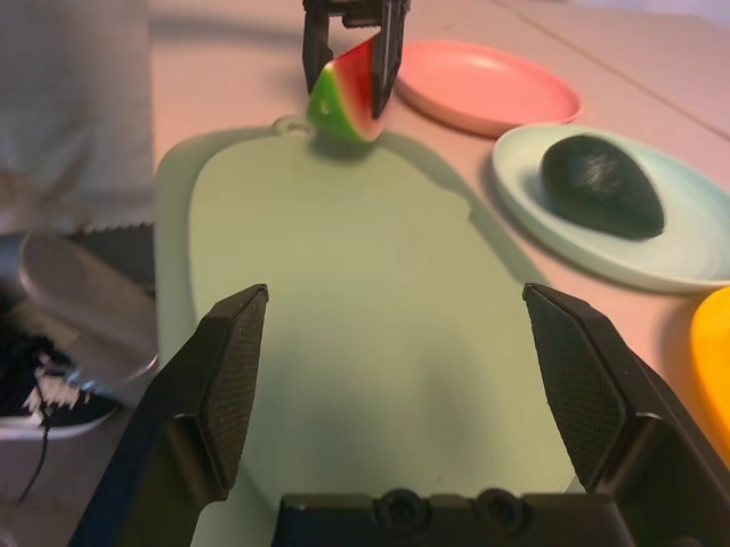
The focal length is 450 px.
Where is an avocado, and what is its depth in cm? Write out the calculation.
Position in the image: (599, 188)
Edge pixels: (541, 165), (660, 204)
Size in pixels = √((660 - 541)² + (204 - 165)²) = 125 px
True size ≈ 8.0 cm
Depth = focal length · true size / size in pixels = 450 · 8.0 / 125 = 28.8 cm
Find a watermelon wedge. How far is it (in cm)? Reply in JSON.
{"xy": [340, 99], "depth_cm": 29.2}
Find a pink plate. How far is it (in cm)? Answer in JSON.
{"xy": [480, 90], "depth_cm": 46.8}
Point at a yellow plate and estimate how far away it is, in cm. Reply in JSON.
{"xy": [711, 324], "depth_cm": 24.6}
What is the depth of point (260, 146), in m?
0.34
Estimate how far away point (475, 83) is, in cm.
47.8
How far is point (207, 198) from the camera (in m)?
0.28
